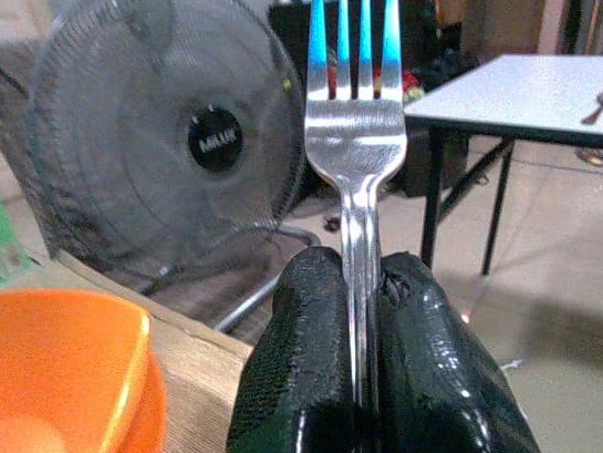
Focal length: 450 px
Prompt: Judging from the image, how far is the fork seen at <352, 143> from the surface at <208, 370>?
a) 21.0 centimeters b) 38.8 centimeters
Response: a)

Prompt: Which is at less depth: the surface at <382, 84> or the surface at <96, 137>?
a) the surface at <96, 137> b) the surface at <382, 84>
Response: b)

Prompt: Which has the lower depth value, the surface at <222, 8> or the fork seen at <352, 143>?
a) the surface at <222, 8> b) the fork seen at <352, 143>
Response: b)

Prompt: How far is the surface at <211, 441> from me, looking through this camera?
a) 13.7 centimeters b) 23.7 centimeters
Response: b)

